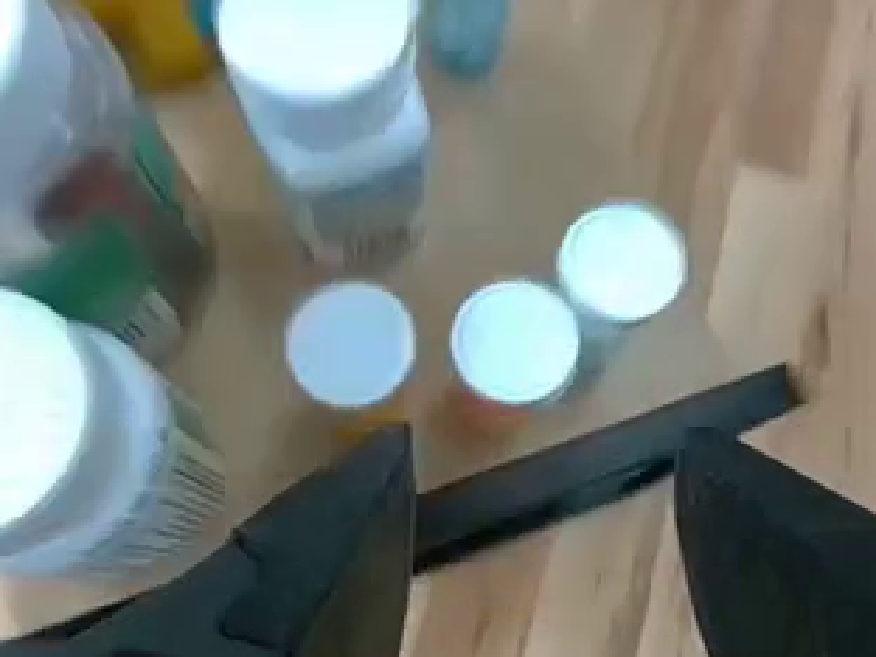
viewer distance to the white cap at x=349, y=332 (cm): 18.0
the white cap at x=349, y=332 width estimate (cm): 2.5
